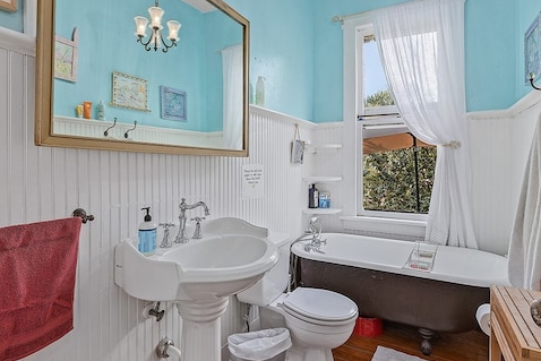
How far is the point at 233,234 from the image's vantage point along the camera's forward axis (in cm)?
167

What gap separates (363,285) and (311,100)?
6.44 ft

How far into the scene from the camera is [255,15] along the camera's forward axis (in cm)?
220

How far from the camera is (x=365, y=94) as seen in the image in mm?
3189

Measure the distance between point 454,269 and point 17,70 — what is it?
291 centimetres

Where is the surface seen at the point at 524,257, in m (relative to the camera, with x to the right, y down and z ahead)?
(1.17, 0.35, 1.47)

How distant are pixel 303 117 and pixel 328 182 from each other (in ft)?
2.44

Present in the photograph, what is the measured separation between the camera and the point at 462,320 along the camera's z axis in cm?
198

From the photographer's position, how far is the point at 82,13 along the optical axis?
109 centimetres

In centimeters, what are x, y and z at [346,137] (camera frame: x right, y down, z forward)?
(78, -45, 317)

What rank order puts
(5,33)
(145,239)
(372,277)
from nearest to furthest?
(5,33) < (145,239) < (372,277)

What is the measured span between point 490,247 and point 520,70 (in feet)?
4.64

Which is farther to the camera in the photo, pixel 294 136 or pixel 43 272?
pixel 294 136

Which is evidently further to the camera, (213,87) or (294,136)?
(294,136)

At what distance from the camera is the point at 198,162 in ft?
5.45

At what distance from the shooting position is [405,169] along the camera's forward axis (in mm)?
3067

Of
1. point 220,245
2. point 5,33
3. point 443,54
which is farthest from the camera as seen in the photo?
point 443,54

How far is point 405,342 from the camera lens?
2.26 metres

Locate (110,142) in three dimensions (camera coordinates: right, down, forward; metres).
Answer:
(-0.61, -0.15, 1.15)

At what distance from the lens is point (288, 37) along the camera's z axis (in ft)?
8.89

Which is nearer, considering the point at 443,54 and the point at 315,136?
the point at 443,54

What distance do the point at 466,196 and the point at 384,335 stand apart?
1.34 metres

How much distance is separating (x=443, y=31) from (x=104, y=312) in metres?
3.20
